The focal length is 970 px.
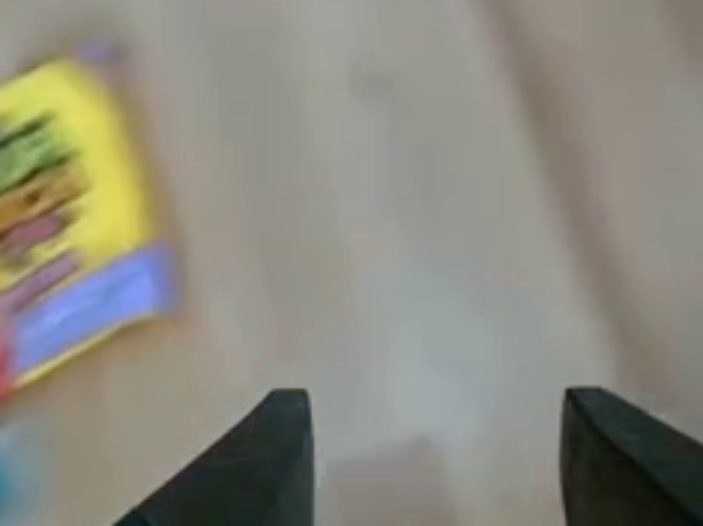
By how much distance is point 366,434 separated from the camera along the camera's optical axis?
0.23m

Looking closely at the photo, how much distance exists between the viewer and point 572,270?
22.7 cm

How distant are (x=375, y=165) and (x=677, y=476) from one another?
16.5cm

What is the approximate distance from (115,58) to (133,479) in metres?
0.11

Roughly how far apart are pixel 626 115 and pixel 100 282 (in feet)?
0.43

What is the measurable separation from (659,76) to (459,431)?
0.321ft

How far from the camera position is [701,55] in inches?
9.18

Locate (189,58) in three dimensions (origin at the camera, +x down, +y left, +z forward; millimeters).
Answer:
(-53, 42, 255)

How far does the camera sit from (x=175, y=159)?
249 mm

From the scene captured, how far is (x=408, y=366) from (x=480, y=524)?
4.0 cm

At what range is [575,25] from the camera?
0.24m

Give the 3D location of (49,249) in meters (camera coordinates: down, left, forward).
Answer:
(-0.003, 0.073, 0.237)

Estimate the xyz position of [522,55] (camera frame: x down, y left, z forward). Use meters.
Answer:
(-0.051, -0.042, 0.240)

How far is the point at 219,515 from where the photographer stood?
0.07 m

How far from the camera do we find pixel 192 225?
0.804 ft

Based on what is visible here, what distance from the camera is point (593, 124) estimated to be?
234mm

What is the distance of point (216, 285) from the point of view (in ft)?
0.79

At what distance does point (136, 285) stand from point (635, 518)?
167 mm
